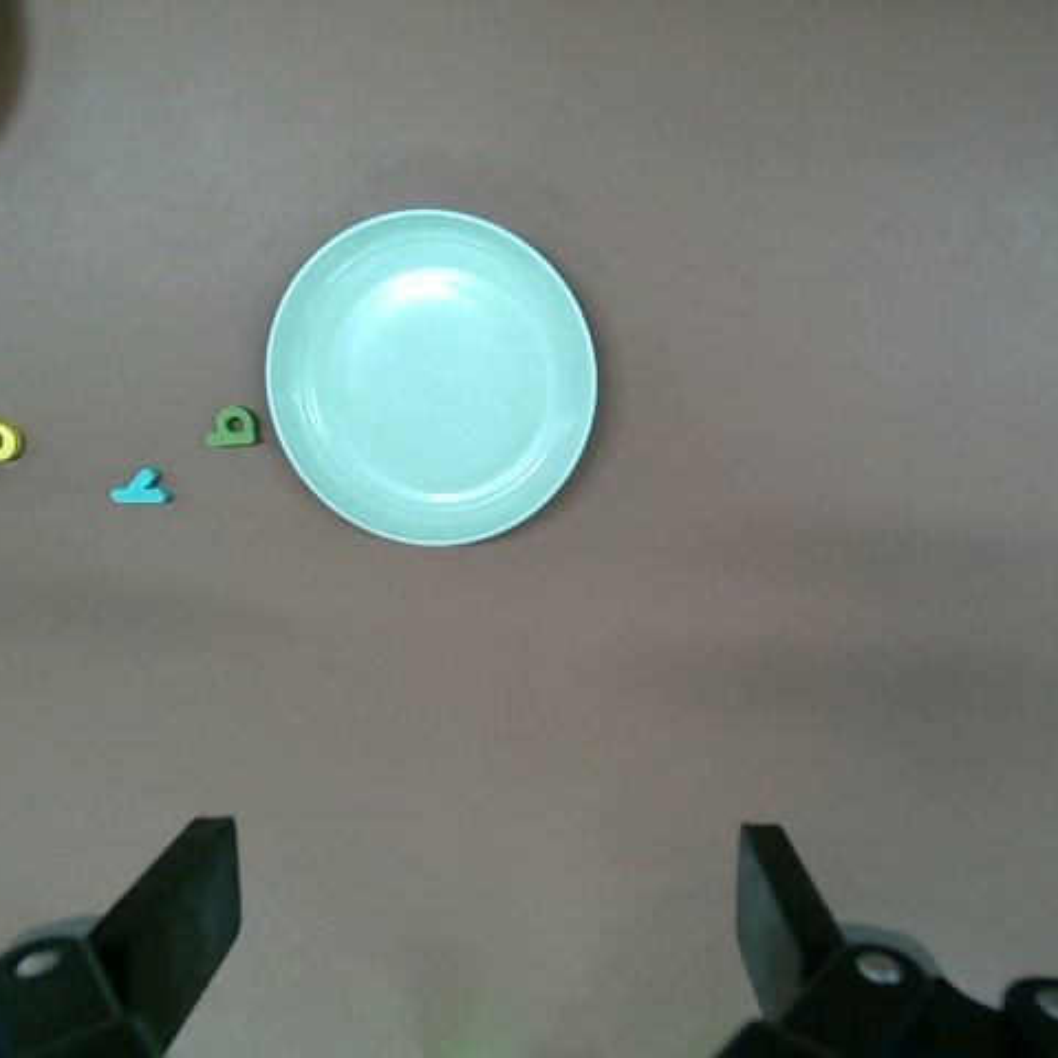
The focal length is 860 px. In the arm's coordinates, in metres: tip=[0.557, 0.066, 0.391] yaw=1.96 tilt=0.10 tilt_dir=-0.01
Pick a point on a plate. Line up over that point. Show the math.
Plate: at (430, 358)
Going straight down, the gripper lands at: (553, 495)
Gap right in the picture ≈ -0.075 m
Gap up in the picture ≈ 0.088 m
Picture right, in the arm's axes = (cos(yaw), sin(yaw)) = (cos(1.96), sin(1.96)) = (-0.379, 0.925)
Picture up, in the arm's axes = (-sin(yaw), cos(yaw)) = (-0.925, -0.379)
Move = gap right × picture right + gap up × picture up = -0.075 × (-0.379, 0.925) + 0.088 × (-0.925, -0.379) = (-0.053, -0.103) m
Target = tip + move = (0.557, 0.066) + (-0.053, -0.103) = (0.504, -0.037) m
Length of the move = √((-0.053)² + (-0.103)²) = 0.116 m
Lined up to begin with (within 0.02 m)? 0.116 ≥ 0.02, so no
